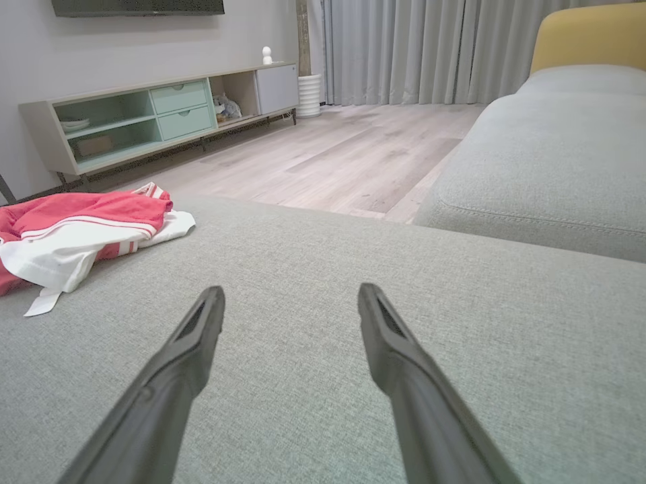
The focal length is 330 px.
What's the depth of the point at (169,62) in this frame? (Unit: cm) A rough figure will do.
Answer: 227
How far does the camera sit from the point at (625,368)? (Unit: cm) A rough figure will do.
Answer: 19
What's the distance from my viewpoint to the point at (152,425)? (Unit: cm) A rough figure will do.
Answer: 6
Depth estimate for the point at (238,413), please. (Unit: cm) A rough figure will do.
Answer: 17
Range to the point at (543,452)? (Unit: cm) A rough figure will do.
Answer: 15
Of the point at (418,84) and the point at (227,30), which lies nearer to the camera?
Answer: point at (227,30)
